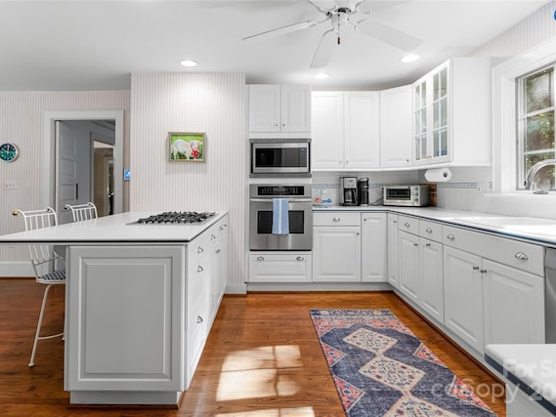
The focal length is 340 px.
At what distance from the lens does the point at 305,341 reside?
8.39ft

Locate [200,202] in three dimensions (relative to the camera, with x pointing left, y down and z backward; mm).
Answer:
(850, -66, -3808)

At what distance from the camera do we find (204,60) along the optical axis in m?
3.41

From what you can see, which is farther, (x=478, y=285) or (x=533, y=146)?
(x=533, y=146)

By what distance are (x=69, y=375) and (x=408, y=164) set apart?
3.49 metres

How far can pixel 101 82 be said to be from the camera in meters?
4.17

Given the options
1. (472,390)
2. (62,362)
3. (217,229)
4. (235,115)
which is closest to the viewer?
(472,390)

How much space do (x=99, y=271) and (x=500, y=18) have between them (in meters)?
3.23

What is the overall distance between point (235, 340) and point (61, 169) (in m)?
3.73

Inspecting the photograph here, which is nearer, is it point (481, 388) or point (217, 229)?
point (481, 388)

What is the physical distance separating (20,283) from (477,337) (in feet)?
16.1

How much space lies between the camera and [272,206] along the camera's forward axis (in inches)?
149

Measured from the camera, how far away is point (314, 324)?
9.45 feet

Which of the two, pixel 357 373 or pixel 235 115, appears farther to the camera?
pixel 235 115

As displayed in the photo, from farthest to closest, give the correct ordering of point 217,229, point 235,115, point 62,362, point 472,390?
point 235,115, point 217,229, point 62,362, point 472,390

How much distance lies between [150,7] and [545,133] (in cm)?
309

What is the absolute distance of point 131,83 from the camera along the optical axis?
3.84 metres

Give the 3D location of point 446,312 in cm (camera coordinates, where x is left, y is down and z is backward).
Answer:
(-123, 77, -245)

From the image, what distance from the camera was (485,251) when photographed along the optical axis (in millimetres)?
1965

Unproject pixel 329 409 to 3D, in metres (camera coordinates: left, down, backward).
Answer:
(-0.27, 1.04, -1.75)

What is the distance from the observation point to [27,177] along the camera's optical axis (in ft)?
15.2

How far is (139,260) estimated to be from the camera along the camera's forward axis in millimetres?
1741

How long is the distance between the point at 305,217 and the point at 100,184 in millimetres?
6228
